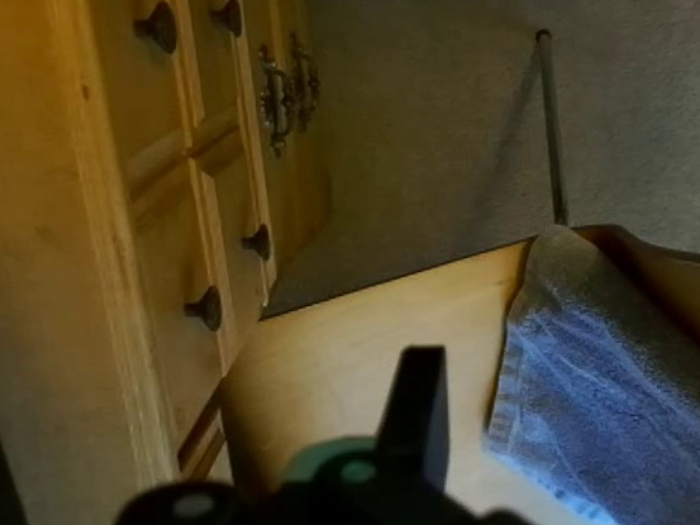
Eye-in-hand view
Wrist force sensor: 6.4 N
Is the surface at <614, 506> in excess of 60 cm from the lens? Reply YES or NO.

YES

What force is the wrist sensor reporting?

The wrist sensor is reporting 6.4 N.

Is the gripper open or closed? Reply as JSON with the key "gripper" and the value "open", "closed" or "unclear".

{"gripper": "unclear"}

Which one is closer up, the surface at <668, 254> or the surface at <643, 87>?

the surface at <668, 254>

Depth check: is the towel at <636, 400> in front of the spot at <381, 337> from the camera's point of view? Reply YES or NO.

YES

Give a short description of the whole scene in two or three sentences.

A wooden piece of furniture with dark knobs and ornate metal handles stands on the left, next to a pale wooden surface. A bluish cloth lies on the right, and a thin pole sticks out beyond it against a plain greyish background. Dark parts of the gripper show at the bottom.

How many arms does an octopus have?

An octopus has eight arms.

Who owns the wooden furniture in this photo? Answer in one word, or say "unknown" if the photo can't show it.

Unknown

